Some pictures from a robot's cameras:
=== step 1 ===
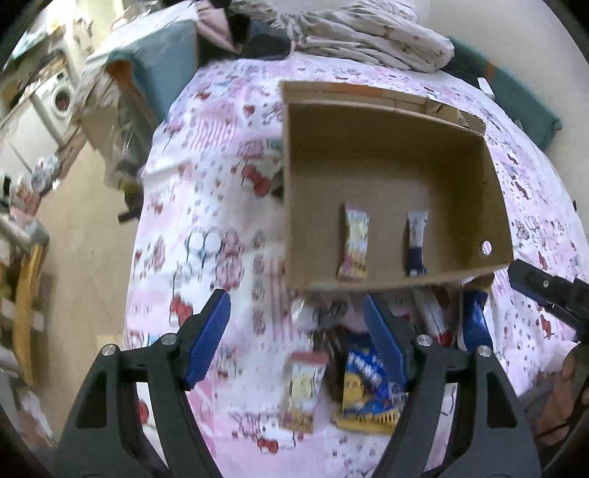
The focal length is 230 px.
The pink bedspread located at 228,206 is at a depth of 308 millimetres.
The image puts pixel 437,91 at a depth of 578 millimetres.
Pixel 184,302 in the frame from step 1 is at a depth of 239 millimetres.
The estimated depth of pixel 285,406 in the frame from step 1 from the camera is 188 millimetres.
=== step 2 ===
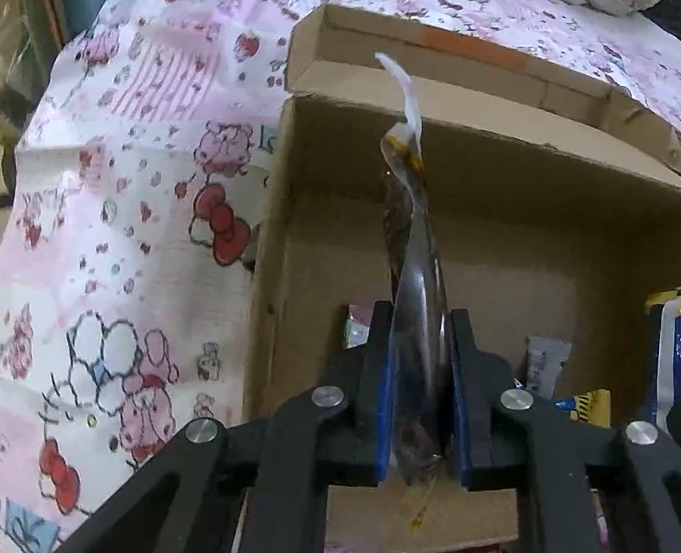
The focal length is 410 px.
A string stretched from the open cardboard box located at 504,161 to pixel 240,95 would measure 261 millimetres.
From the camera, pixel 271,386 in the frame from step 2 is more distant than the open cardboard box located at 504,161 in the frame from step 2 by 45 millimetres.
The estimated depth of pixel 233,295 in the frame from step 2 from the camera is 265 millimetres.
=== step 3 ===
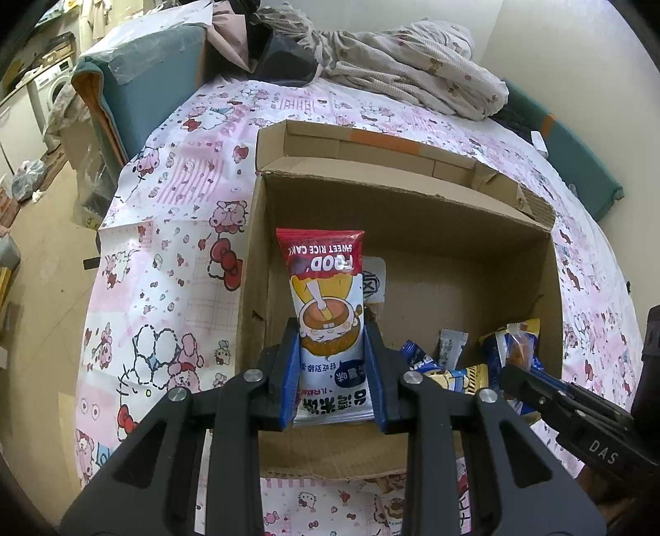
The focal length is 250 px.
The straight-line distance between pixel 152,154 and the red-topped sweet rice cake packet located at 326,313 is 404 millimetres.
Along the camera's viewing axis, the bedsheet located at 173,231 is 260 millimetres out.
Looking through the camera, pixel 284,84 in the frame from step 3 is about 597 millimetres away.
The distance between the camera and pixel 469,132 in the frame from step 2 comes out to 168 millimetres.
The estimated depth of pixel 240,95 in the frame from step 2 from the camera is 346 millimetres.
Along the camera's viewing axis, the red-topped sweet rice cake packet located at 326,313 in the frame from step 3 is 110 millimetres out.
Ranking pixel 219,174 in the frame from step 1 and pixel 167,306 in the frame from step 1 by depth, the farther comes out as pixel 219,174 in the frame from step 1.
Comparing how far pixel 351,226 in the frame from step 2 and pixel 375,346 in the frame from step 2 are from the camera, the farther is pixel 351,226 in the frame from step 2.
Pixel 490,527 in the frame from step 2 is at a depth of 153 millimetres.
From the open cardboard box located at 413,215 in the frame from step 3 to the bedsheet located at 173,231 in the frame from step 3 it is 261 millimetres.
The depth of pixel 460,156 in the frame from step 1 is 268 millimetres.
